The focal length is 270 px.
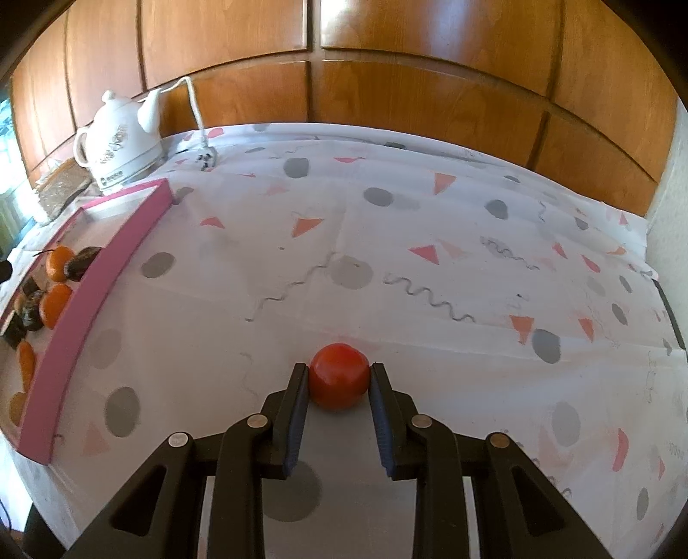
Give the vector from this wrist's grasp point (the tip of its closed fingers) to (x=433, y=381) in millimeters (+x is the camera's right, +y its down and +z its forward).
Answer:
(51, 8, 3)

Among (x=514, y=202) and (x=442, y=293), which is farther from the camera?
(x=514, y=202)

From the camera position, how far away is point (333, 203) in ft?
0.794

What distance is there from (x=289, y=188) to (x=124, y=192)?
0.221 m

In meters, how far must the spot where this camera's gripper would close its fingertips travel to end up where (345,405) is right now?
0.020

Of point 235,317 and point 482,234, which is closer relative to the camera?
point 235,317

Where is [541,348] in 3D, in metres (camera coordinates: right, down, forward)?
(0.143, 0.035, 0.143)

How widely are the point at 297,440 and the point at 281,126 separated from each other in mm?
429

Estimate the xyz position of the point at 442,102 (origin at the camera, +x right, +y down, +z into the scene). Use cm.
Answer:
(16.1, -30.3, 30.1)

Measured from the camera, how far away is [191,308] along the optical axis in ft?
0.506

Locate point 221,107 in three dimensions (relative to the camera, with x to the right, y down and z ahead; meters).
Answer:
(-0.215, -0.353, 0.357)

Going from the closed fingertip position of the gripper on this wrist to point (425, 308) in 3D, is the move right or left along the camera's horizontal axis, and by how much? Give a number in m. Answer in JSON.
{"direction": "right", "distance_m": 0.056}

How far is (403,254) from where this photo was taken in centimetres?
20.0

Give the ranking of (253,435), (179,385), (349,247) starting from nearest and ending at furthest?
1. (253,435)
2. (179,385)
3. (349,247)

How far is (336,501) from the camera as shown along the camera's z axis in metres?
0.090

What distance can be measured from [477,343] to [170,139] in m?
0.605

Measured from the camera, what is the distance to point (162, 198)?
0.224 meters

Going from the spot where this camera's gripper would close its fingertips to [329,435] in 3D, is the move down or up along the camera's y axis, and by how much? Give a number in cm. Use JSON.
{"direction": "down", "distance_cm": 2.7}

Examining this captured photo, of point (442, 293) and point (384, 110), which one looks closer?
point (442, 293)

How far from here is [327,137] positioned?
1.198 ft

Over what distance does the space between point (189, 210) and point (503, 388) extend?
30.5cm

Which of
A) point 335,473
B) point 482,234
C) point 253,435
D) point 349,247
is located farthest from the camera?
point 482,234

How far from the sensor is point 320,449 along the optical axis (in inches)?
4.20

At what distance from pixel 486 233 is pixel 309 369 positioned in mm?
216

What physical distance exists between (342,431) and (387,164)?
25.9 cm

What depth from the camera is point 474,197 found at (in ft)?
0.820

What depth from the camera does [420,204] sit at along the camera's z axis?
24.9 cm
